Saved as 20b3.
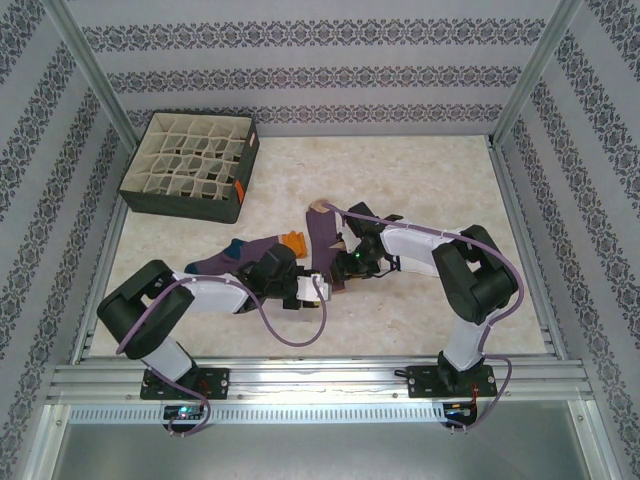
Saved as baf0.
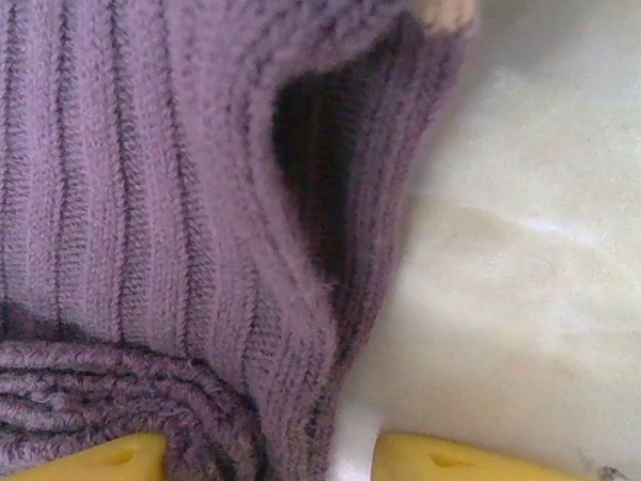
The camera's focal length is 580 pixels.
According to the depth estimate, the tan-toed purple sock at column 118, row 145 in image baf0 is 8 cm from the camera.
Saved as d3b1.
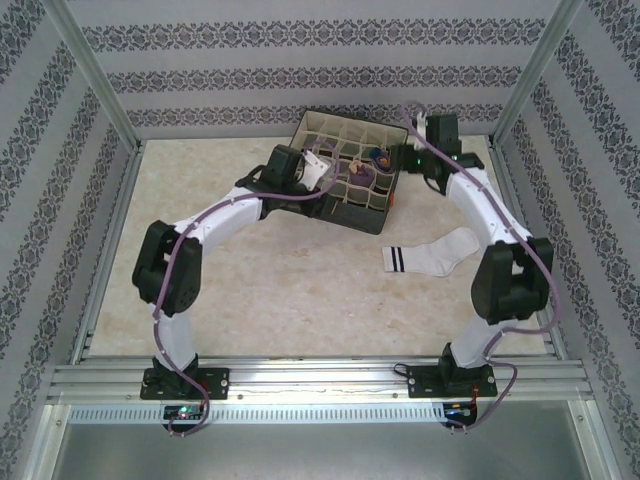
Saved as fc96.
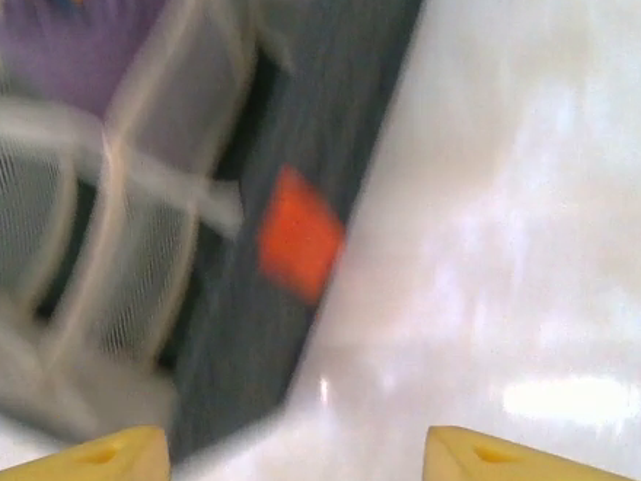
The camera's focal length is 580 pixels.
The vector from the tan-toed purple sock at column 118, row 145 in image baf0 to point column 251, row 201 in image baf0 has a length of 2 cm.
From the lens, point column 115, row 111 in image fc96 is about 18 cm away.
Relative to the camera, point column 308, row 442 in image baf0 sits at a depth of 8 cm.
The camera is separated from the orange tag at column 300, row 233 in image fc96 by 17 cm.
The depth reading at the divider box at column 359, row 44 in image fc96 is 18 cm.
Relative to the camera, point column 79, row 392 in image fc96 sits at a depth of 17 cm.
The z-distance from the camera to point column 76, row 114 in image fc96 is 18 cm.
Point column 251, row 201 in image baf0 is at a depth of 7 cm.
